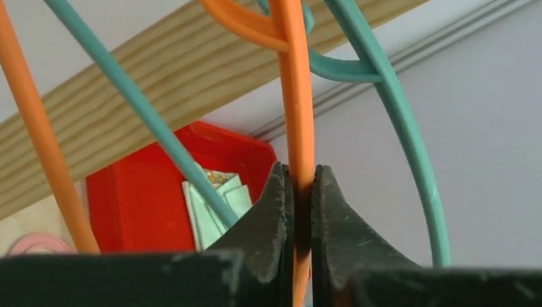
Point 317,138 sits 93.5 cm from the camera.
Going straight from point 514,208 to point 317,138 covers 39.0 cm.
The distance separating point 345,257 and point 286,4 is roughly 6.0 cm.
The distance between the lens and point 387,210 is 85.2 cm.
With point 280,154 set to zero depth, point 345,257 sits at -90.4 cm.
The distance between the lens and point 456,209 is 78.7 cm.
